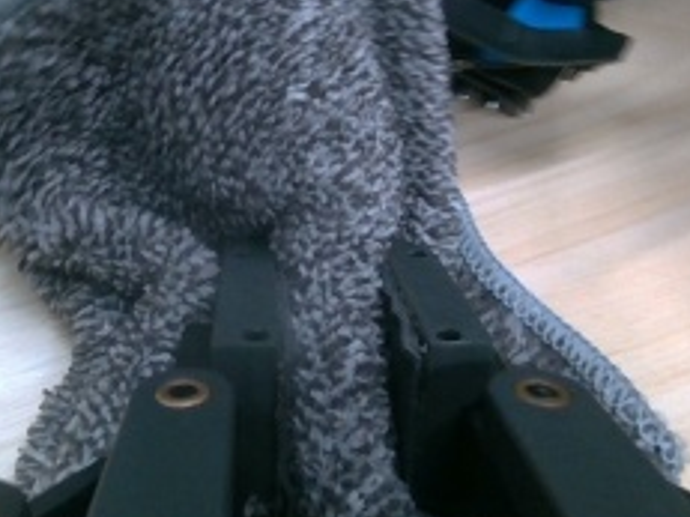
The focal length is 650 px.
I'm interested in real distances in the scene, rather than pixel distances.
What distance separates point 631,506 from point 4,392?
0.093 m

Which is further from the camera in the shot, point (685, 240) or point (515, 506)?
point (685, 240)

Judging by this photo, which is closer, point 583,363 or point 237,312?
point 237,312

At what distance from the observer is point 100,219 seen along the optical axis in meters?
0.089

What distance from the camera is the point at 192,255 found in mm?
92

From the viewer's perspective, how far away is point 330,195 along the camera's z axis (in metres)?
0.090

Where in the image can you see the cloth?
[228,118]

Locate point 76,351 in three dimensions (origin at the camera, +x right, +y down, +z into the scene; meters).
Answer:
(-0.041, 0.014, 0.096)

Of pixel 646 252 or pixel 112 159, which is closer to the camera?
pixel 112 159

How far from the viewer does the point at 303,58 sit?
0.288 ft

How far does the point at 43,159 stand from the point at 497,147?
0.113m

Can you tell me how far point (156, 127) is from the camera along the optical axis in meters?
0.087

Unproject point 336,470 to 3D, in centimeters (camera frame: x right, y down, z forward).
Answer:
(-0.1, 2.4, 7.5)

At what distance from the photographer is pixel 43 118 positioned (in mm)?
85

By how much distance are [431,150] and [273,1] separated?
3.2 centimetres

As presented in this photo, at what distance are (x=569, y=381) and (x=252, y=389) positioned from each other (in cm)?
3.5

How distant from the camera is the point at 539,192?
16.6 cm

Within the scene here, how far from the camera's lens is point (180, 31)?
0.083 meters
